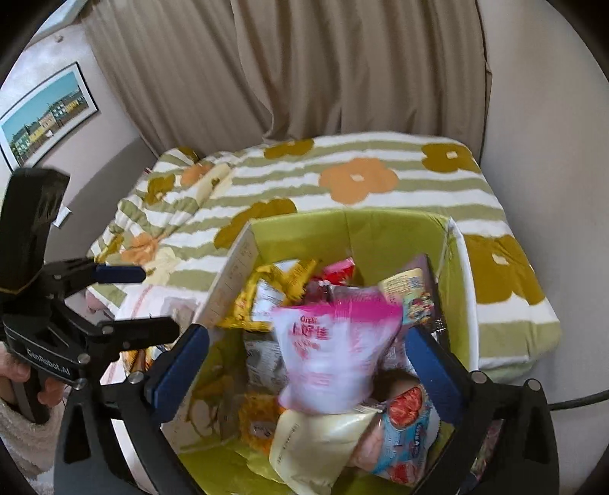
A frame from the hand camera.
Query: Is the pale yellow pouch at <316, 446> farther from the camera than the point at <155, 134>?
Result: No.
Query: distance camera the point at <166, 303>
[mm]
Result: 369 mm.
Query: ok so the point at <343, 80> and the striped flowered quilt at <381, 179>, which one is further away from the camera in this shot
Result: The point at <343, 80>.
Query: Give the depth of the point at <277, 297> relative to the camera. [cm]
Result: 21.4 cm.
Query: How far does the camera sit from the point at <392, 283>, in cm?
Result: 17.7 cm.
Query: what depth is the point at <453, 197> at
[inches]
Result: 24.0 in.
